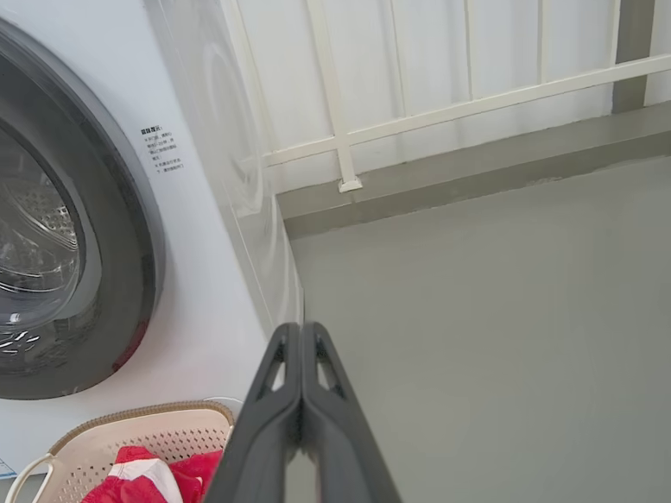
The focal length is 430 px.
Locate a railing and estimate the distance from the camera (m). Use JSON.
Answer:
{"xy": [511, 95], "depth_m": 1.421}

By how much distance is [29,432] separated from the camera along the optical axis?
0.624 metres

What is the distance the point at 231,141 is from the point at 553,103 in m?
1.344

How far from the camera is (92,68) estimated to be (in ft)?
1.350

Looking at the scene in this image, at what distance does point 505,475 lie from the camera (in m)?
0.572

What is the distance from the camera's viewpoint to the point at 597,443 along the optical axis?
0.593 metres

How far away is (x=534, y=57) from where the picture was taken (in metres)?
1.464

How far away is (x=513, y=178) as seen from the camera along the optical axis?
4.531 ft

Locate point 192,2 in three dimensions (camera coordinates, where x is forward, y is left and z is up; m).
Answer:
(0.582, 0.192, 0.332)

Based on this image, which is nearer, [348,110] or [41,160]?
[41,160]

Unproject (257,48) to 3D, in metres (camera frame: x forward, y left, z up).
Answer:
(1.401, 0.251, 0.640)

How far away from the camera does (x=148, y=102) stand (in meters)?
0.429

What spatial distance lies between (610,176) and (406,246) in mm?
646

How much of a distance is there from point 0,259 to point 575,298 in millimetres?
1001

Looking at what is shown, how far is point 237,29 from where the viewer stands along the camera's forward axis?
4.417 feet

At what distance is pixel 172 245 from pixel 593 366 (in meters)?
0.687

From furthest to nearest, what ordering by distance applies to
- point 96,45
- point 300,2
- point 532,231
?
1. point 300,2
2. point 532,231
3. point 96,45

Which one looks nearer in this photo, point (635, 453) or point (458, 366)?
point (635, 453)
